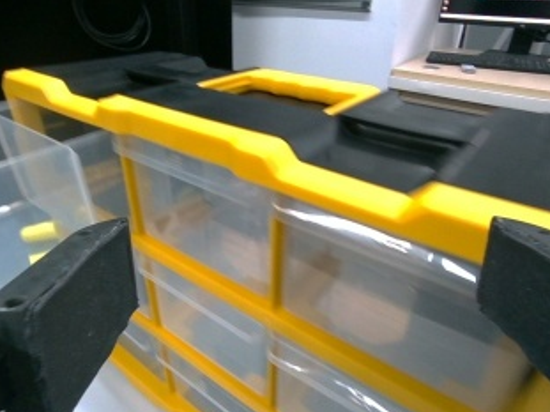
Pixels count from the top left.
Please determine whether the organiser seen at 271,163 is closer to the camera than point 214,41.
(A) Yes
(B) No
A
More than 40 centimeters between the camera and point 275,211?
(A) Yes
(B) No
B
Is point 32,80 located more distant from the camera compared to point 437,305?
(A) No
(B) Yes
B
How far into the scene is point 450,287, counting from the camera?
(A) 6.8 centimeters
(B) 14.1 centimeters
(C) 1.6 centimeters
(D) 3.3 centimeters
B
